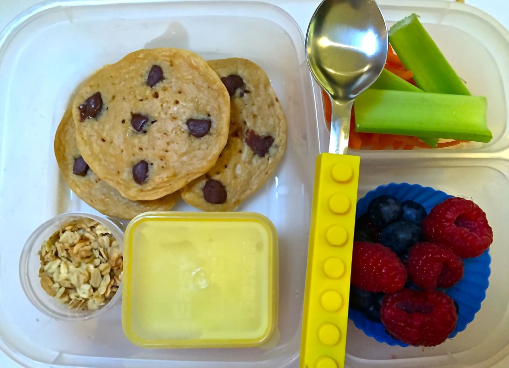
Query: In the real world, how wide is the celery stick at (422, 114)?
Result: 18 mm
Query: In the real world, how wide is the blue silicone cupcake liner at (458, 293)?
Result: 67 mm
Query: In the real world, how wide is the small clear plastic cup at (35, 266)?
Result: 45 mm
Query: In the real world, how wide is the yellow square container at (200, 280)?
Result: 64 mm
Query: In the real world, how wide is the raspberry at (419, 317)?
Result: 20 mm
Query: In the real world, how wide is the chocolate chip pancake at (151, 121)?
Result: 69 mm
